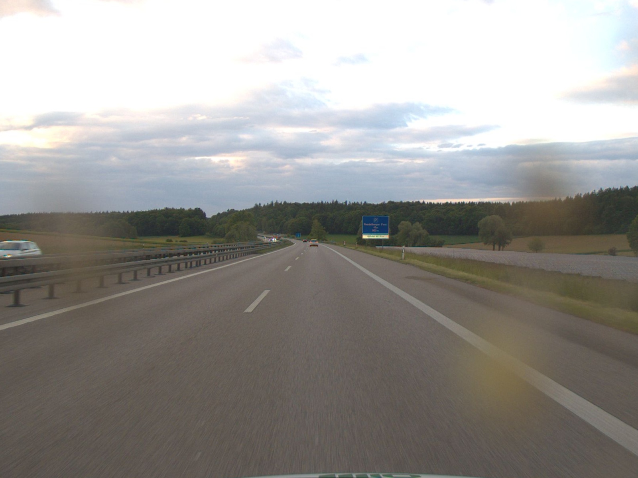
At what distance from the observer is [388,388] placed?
6.55 metres

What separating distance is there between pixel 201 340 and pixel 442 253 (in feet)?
106

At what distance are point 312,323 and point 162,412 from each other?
6.10 m

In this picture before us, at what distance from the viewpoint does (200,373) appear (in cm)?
736

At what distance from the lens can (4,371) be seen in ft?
24.5

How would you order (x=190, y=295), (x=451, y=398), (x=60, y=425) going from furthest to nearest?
1. (x=190, y=295)
2. (x=451, y=398)
3. (x=60, y=425)

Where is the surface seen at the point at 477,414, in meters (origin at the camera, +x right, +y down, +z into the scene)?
(1.40, 1.48, 5.65)

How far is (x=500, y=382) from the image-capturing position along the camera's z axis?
696 centimetres

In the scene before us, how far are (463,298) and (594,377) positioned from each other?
9707mm

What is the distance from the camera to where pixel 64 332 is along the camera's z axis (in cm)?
1063

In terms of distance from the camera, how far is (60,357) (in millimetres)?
8260

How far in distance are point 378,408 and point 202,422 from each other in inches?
61.6

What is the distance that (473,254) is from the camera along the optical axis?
3146 centimetres

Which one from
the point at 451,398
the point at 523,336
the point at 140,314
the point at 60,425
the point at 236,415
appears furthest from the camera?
the point at 140,314

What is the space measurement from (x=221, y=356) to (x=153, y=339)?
1.86 meters

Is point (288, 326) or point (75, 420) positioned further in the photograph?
point (288, 326)

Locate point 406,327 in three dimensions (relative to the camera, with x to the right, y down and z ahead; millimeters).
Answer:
(1491, 1449, 10998)

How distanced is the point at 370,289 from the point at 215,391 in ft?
42.7

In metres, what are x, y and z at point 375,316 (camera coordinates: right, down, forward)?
(1.13, 1.46, 12.71)

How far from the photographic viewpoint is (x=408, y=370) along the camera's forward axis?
755cm

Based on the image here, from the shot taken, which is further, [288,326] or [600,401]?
[288,326]

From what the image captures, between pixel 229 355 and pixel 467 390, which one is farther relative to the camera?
pixel 229 355

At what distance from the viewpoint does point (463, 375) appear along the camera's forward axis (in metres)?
7.32
